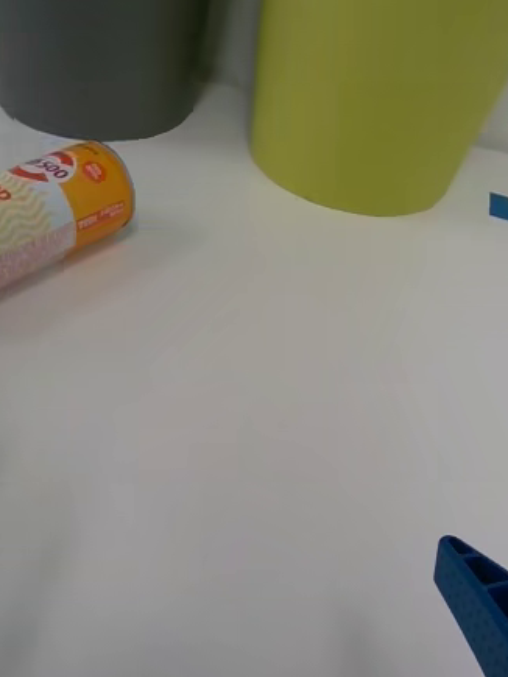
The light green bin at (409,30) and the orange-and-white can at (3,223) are 24.6 centimeters apart.
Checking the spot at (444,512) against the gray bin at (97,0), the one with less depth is the spot at (444,512).
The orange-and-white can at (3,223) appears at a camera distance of 29.3 centimeters.
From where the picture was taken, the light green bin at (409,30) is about 35.8 centimeters away.
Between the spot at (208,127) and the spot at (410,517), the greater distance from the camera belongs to the spot at (208,127).
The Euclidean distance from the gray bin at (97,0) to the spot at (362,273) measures 24.2 centimeters.
